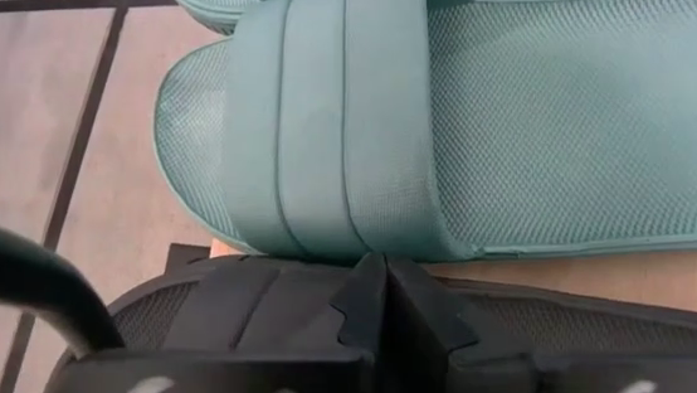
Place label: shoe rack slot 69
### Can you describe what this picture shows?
A close-up view from above shows slide sandals lying side by side on a light surface, with a dark gripper reaching in from the bottom edge.

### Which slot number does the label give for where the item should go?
Slot 69

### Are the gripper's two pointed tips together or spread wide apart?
The tips are together, or nearly so.

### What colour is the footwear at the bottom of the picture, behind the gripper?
It is black or very dark grey.

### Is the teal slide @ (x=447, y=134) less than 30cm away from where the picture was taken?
yes

